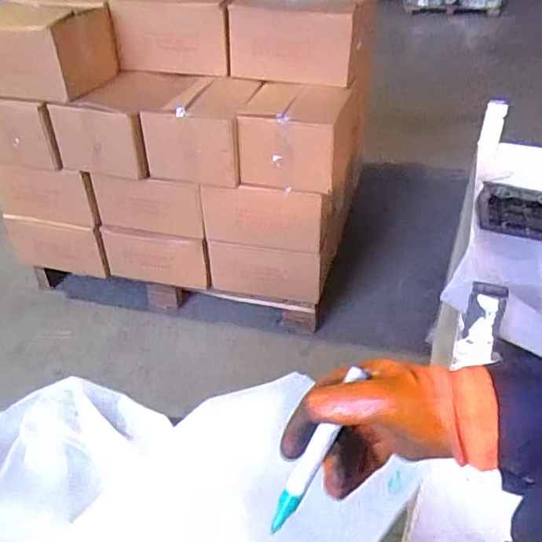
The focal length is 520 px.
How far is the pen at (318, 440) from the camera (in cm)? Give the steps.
Opposite edges: (361, 368), (270, 531)
Actual span across the line of sight ≈ 13.5 cm
Span in pixels = √((361 − 270)² + (531 − 368)²) = 187 px
Distance from the camera = focal length × actual span / span in pixels = 520 × 13.5 / 187 = 37.5 cm
